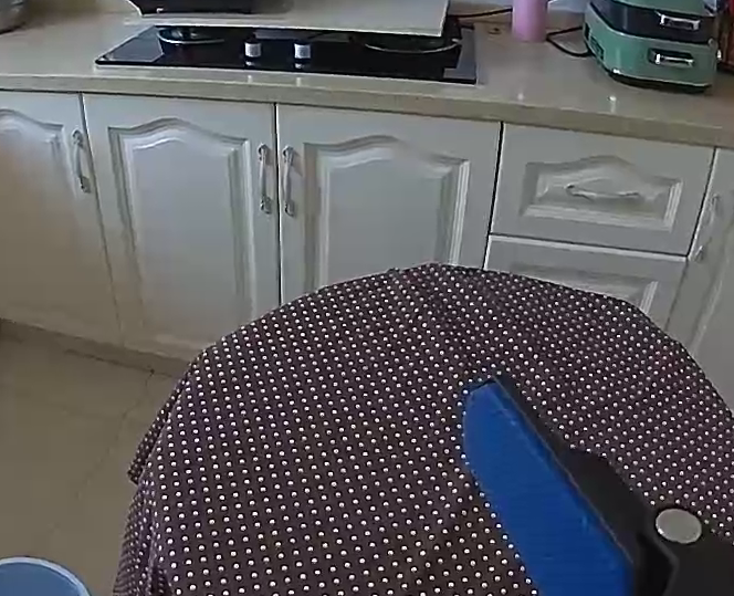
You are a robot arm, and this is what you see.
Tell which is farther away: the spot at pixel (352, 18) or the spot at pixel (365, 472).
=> spot at pixel (352, 18)
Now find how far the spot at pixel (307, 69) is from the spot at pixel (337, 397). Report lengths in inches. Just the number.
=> 29.7
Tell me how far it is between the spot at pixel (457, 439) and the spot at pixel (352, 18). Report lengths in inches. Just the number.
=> 36.0
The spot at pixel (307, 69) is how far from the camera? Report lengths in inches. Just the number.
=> 47.3
